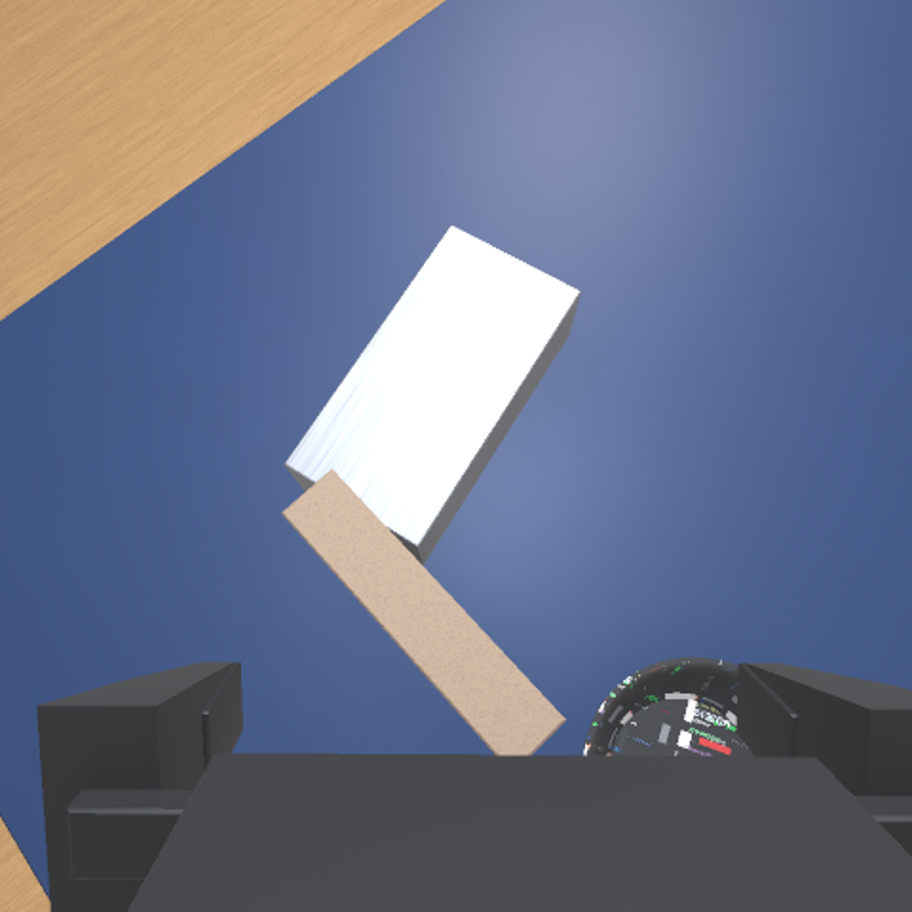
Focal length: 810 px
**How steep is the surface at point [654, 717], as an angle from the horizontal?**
approx. 0 degrees

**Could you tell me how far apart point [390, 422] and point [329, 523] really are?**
approx. 0.133 m

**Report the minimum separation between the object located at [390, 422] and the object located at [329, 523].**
approx. 0.005 m

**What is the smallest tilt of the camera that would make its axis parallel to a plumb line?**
approx. 17 degrees

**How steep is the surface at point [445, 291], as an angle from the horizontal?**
approx. 0 degrees

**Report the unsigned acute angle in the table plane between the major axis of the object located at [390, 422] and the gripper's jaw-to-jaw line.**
approx. 57 degrees

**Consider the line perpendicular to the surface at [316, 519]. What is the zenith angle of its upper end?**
approx. 0 degrees

